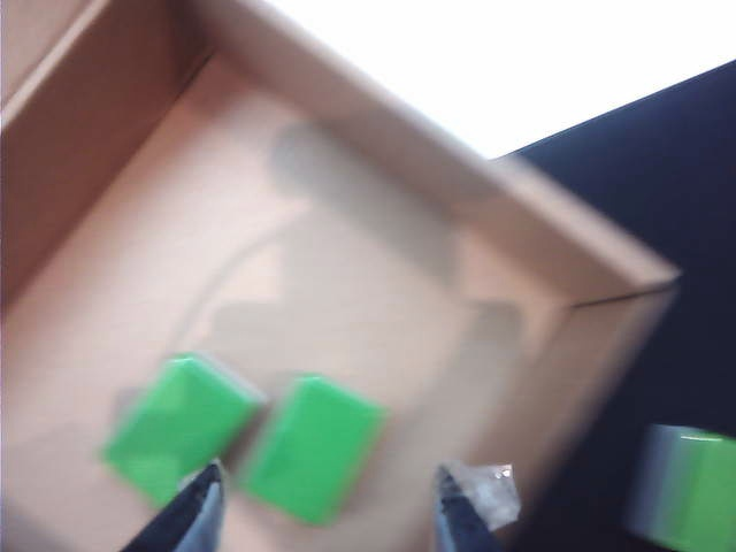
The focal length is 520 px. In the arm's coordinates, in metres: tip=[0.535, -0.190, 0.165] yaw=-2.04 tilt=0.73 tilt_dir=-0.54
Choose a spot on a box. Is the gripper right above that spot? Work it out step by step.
Box: at (219, 192)
Spot straight below the gripper: (333, 447)
Error right in the image ≈ -0.048 m
Error up in the image ≈ 0.093 m
Image right, in the arm's axes = (cos(yaw), sin(yaw)) = (cos(-2.04), sin(-2.04)) = (-0.452, -0.892)
Image up, in the arm's axes = (-sin(yaw), cos(yaw)) = (0.892, -0.452)
Move = error right · image right + error up · image up = -0.048 · (-0.452, -0.892) + 0.093 · (0.892, -0.452) = (0.105, 0.001) m
New position = tip + move = (0.535, -0.190) + (0.105, 0.001) = (0.640, -0.189) m
Distance to move = √(0.105² + 0.001²) = 0.105 m
Lined up (within 0.02 m)? 0.105 ≥ 0.02, so no
